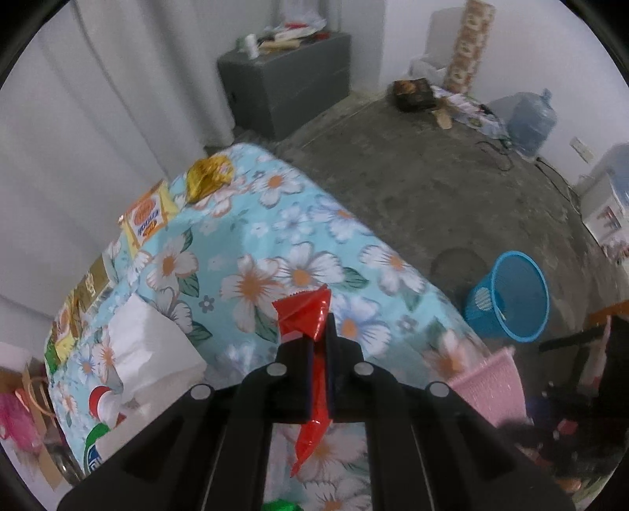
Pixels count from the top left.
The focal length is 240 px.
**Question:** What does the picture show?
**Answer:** A black gripper holds a red wrapper above a table with a floral cloth, with snack packets along the table's edge.

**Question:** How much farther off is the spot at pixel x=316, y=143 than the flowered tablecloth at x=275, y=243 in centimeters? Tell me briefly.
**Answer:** 71.3 centimeters, approximately.

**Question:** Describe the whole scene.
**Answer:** A table with a light blue floral cloth fills the middle of the view, with snack packets, white tissue and a bottle along its left side, and a black gripper holding a red wrapper over it. Behind it are a white curtain, a grey box-like cabinet and a bare grey floor. A blue bin, a pink basket-like item and a large clear water bottle are on the right.

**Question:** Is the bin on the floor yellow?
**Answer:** No, it's blue.

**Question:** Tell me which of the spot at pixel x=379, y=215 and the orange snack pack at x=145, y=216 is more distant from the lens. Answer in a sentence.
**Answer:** My answer is the spot at pixel x=379, y=215.

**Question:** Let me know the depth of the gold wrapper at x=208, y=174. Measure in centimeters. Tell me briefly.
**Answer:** Around 26.5 centimeters.

